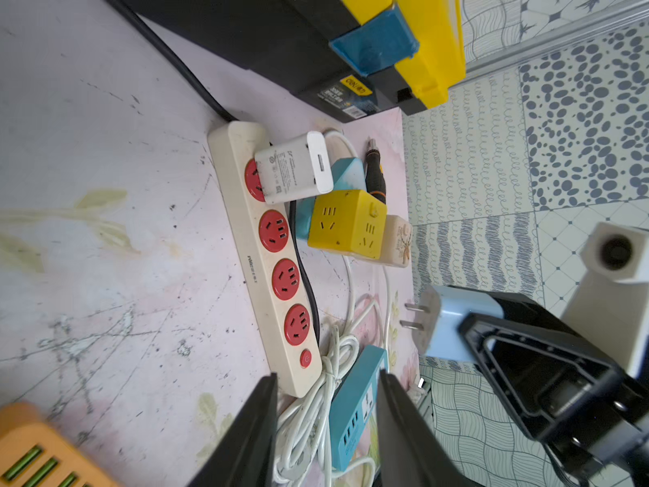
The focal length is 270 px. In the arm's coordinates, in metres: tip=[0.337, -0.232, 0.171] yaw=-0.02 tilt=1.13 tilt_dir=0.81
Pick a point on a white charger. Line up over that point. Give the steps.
White charger: at (294, 166)
Going straight down, the gripper lands at: (138, 354)
Error right in the picture ~ 0.060 m
Error up in the picture ~ 0.131 m
Picture right, in the arm's axes = (cos(yaw), sin(yaw)) = (cos(-0.02), sin(-0.02)) = (1.000, -0.020)
Picture up, in the arm's axes = (-sin(yaw), cos(yaw)) = (0.020, 1.000)
Move = error right * picture right + error up * picture up = 0.060 * (1.000, -0.020) + 0.131 * (0.020, 1.000) = (0.063, 0.130) m
Target = tip + move = (0.337, -0.232) + (0.063, 0.130) = (0.400, -0.102) m
Distance to move = sqrt(0.063**2 + 0.130**2) = 0.144 m
Already lined up (within 0.02 m)? 0.144 >= 0.02, so no
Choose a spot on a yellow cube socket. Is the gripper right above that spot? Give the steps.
Yellow cube socket: at (348, 215)
Going straight down, the gripper lands at: (138, 354)
Error right in the picture ~ 0.131 m
Error up in the picture ~ 0.111 m
Picture right, in the arm's axes = (cos(yaw), sin(yaw)) = (cos(-0.02), sin(-0.02)) = (1.000, -0.020)
Picture up, in the arm's axes = (-sin(yaw), cos(yaw)) = (0.020, 1.000)
Move = error right * picture right + error up * picture up = 0.131 * (1.000, -0.020) + 0.111 * (0.020, 1.000) = (0.133, 0.108) m
Target = tip + move = (0.337, -0.232) + (0.133, 0.108) = (0.470, -0.124) m
Distance to move = sqrt(0.133**2 + 0.108**2) = 0.171 m
Lined up (within 0.02 m)? 0.171 >= 0.02, so no
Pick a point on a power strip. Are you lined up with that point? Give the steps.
Power strip: at (258, 220)
Going straight down, the gripper lands at: (138, 354)
Error right in the picture ~ 0.066 m
Error up in the picture ~ 0.098 m
Picture right, in the arm's axes = (cos(yaw), sin(yaw)) = (cos(-0.02), sin(-0.02)) = (1.000, -0.020)
Picture up, in the arm's axes = (-sin(yaw), cos(yaw)) = (0.020, 1.000)
Move = error right * picture right + error up * picture up = 0.066 * (1.000, -0.020) + 0.098 * (0.020, 1.000) = (0.068, 0.097) m
Target = tip + move = (0.337, -0.232) + (0.068, 0.097) = (0.405, -0.135) m
Distance to move = sqrt(0.068**2 + 0.097**2) = 0.118 m
Lined up (within 0.02 m)? 0.118 >= 0.02, so no
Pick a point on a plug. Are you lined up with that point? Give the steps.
Plug: at (445, 305)
Going straight down, the gripper lands at: (138, 354)
Error right in the picture ~ 0.095 m
Error up in the picture ~ 0.029 m
Picture right, in the arm's axes = (cos(yaw), sin(yaw)) = (cos(-0.02), sin(-0.02)) = (1.000, -0.020)
Picture up, in the arm's axes = (-sin(yaw), cos(yaw)) = (0.020, 1.000)
Move = error right * picture right + error up * picture up = 0.095 * (1.000, -0.020) + 0.029 * (0.020, 1.000) = (0.096, 0.027) m
Target = tip + move = (0.337, -0.232) + (0.096, 0.027) = (0.433, -0.205) m
Distance to move = sqrt(0.096**2 + 0.027**2) = 0.100 m
Lined up (within 0.02 m)? 0.100 >= 0.02, so no
